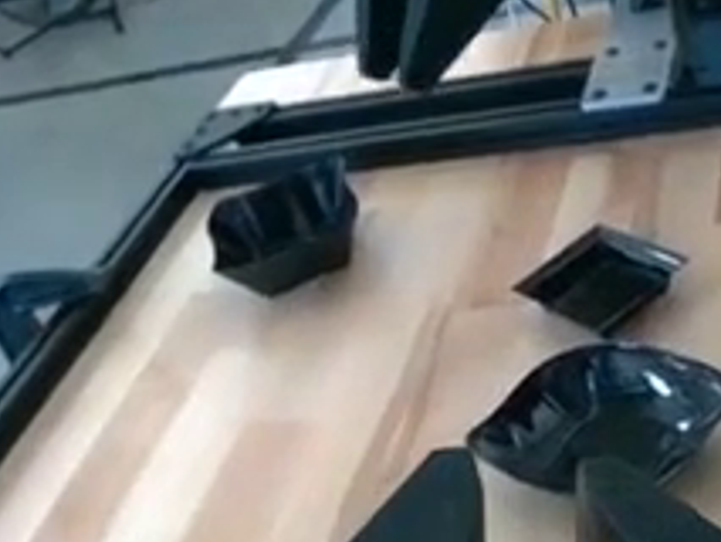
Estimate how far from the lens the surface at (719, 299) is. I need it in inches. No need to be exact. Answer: About 20 in
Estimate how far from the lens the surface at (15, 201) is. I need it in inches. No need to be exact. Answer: About 121 in
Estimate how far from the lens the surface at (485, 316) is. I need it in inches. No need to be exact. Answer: About 22 in
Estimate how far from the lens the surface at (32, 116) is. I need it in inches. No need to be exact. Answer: About 141 in
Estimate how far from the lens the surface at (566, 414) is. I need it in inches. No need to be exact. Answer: About 18 in
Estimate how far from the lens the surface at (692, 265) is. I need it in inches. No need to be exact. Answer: About 21 in
